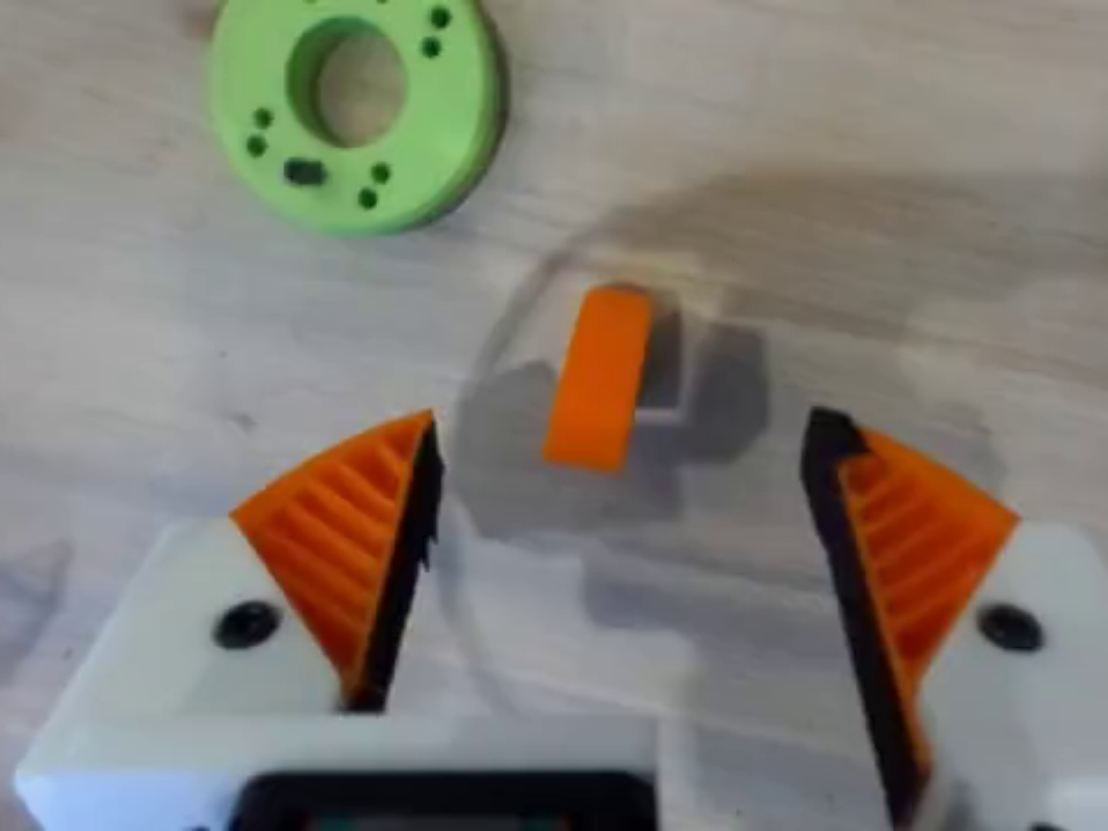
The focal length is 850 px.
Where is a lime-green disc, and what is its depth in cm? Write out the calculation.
Position in the image: (370, 188)
Endpoints: (213, 116), (499, 116)
Size in the image = 499 - 213 = 286 px
Physical size ≈ 8.8 cm
Depth = focal length * physical size / size in the image = 850 * 8.8 / 286 = 26.2 cm
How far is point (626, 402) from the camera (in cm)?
20.7
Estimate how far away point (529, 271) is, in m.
0.281
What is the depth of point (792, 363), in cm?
28.0
